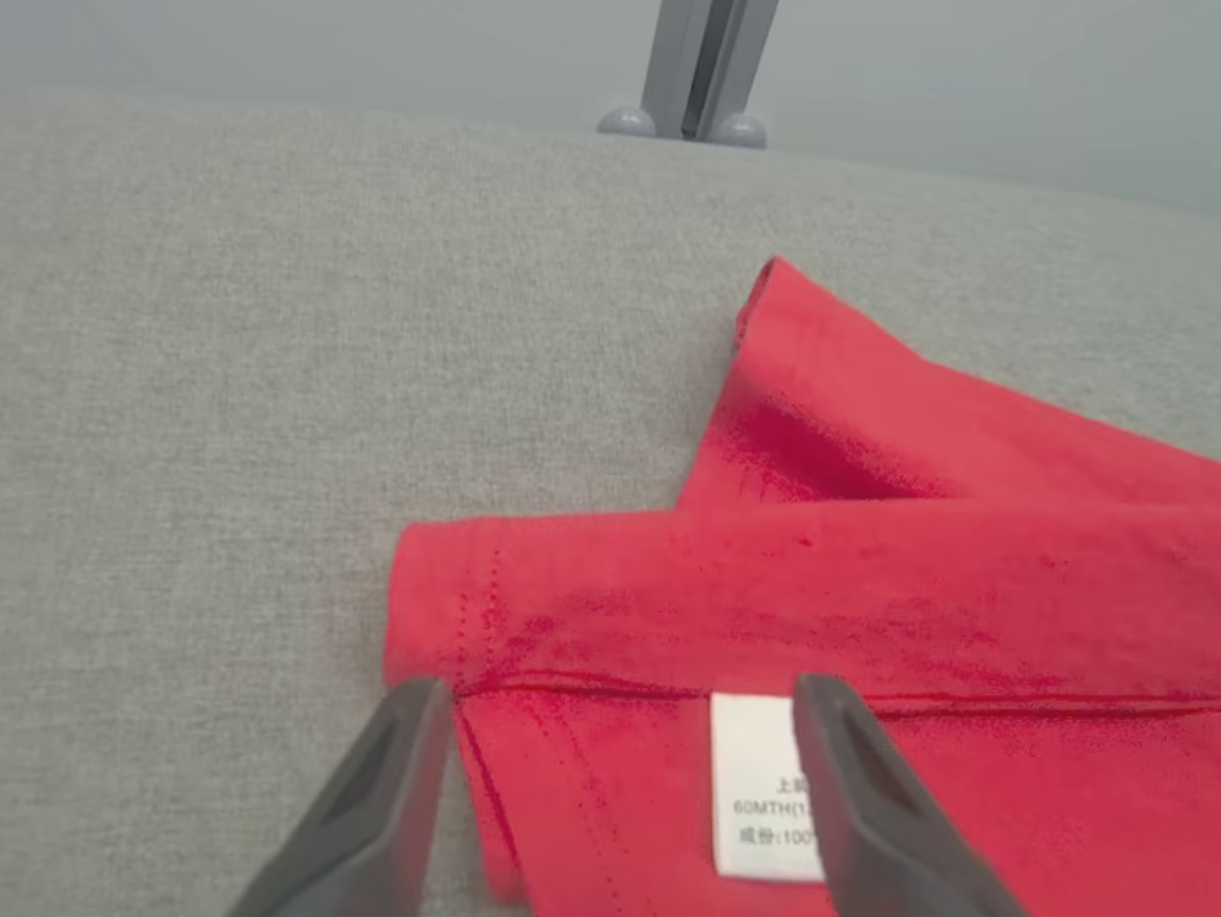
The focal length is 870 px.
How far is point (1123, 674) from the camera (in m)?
0.162
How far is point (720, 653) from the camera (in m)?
0.151
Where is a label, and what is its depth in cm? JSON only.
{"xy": [762, 810], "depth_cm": 14.2}
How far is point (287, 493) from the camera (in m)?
0.176
